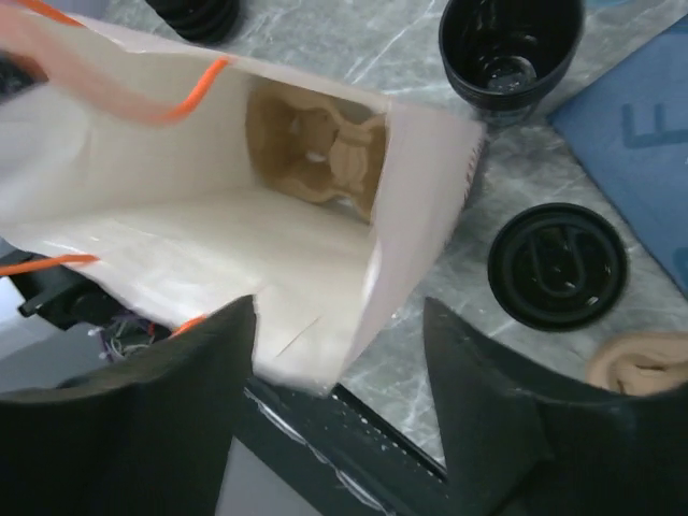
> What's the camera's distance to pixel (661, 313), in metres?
0.348 m
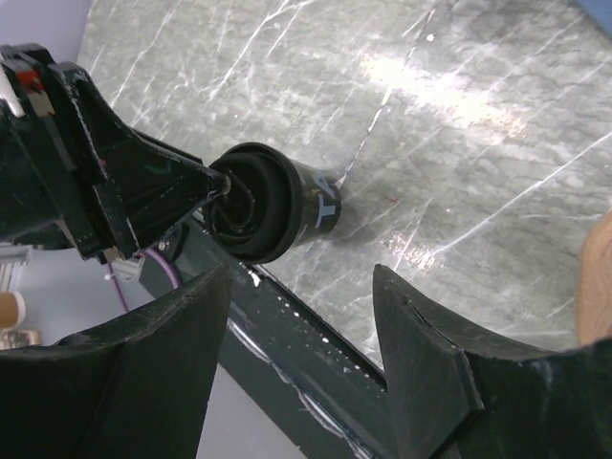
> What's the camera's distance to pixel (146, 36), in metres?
0.485 m
